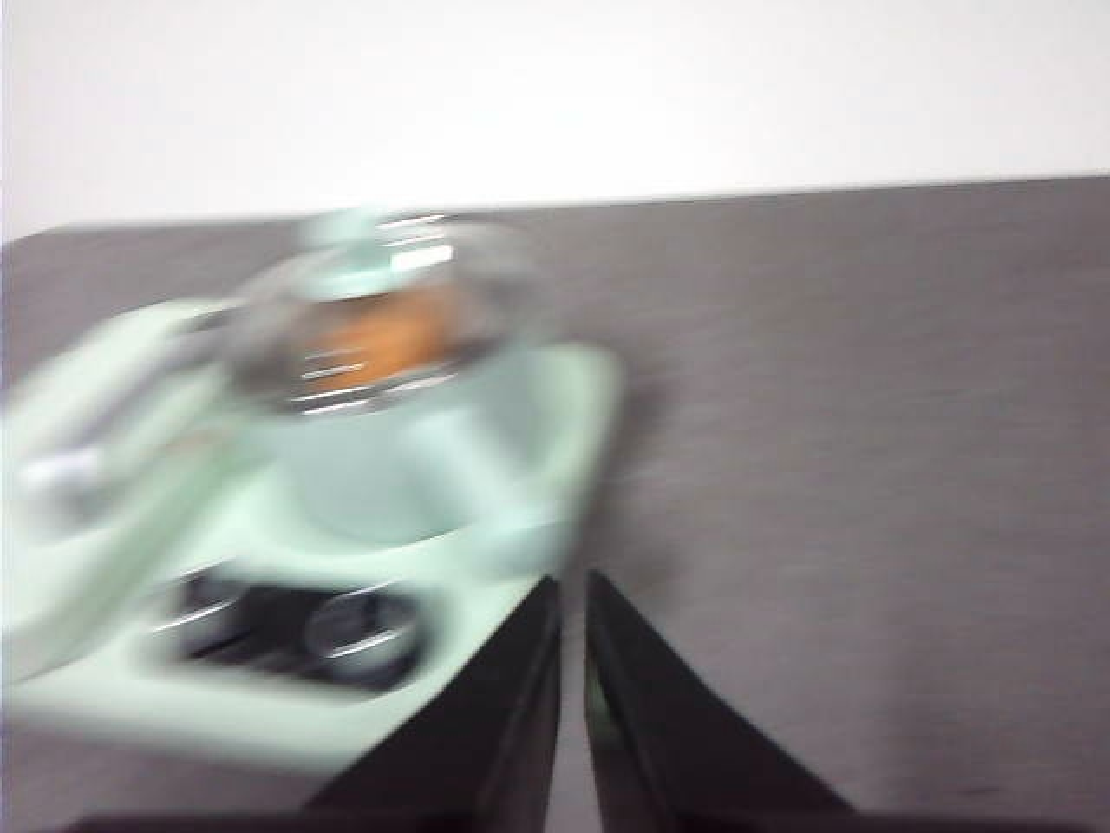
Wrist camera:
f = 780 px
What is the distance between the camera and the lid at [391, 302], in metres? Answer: That's 0.367 metres.
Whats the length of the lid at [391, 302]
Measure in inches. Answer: Around 5.6 inches, longest side.
